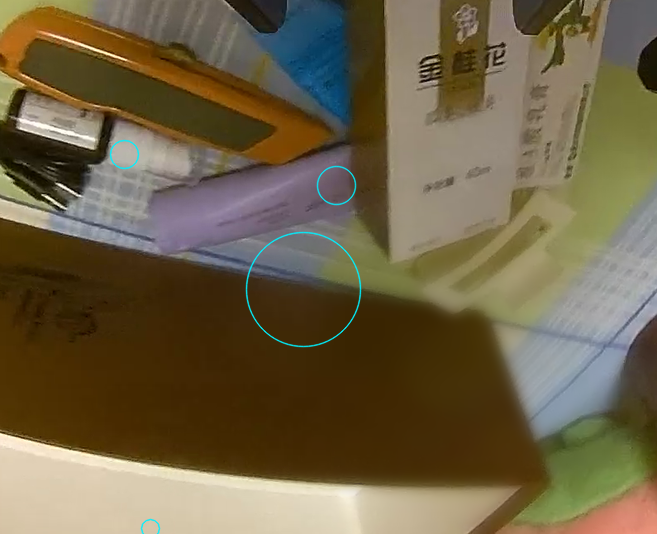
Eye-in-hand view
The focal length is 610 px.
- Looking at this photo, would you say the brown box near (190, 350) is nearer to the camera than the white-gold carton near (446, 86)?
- No.
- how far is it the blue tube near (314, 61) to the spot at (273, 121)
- 3.2cm.
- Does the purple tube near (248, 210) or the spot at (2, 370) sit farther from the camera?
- The purple tube near (248, 210).
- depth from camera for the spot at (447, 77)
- 19.9cm.
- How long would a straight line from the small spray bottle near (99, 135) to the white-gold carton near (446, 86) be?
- 14.2cm.
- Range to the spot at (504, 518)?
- 31.3cm.
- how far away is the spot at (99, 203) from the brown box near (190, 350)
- 8.5cm.
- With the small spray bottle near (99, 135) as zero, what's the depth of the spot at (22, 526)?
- 15.3cm.
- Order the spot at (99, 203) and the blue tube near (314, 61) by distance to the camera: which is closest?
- The blue tube near (314, 61).
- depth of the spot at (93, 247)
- 30.0cm.
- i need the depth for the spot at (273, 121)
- 24.9cm.
